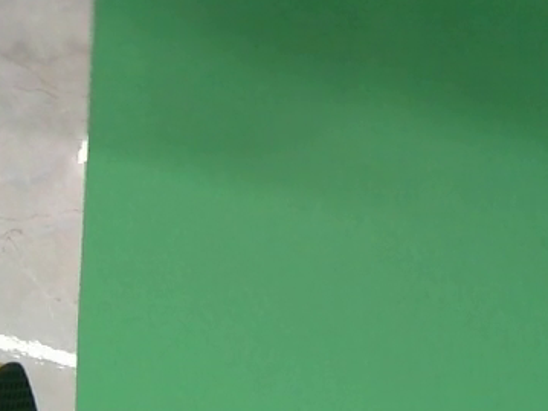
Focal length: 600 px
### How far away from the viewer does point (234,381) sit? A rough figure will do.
Roughly 16 centimetres.

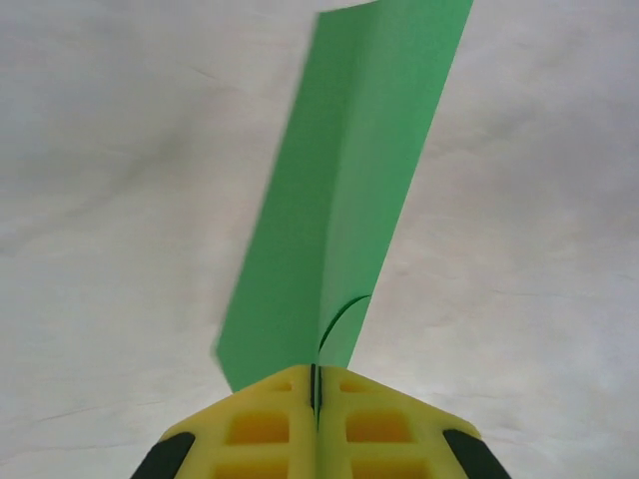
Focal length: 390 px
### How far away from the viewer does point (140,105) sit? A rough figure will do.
Roughly 26 centimetres.

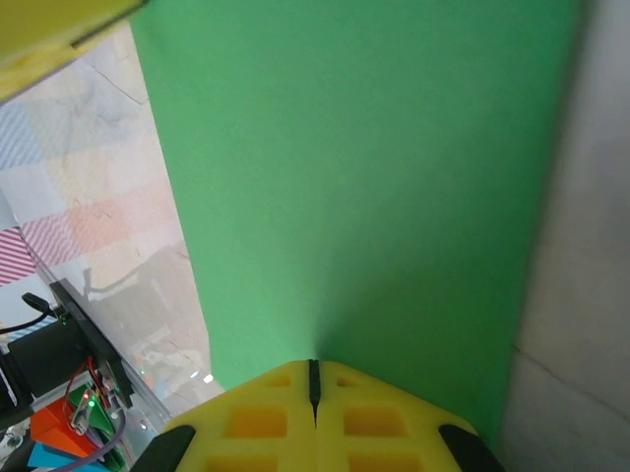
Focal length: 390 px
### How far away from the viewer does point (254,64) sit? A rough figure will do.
Roughly 7 centimetres.

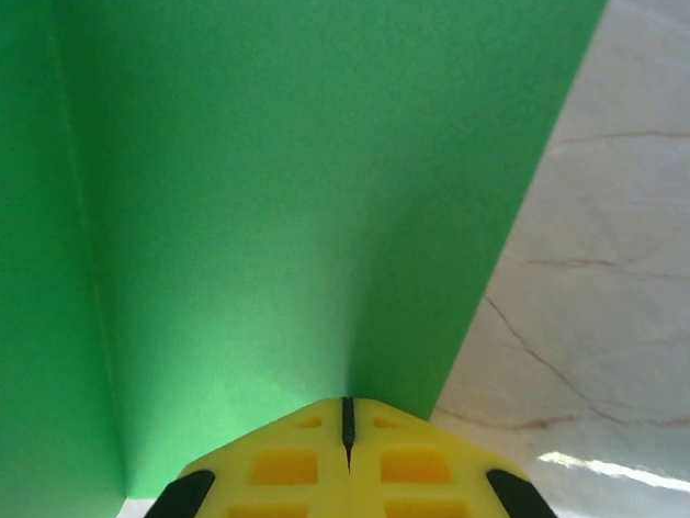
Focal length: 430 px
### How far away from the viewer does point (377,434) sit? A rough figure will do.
Roughly 7 centimetres.

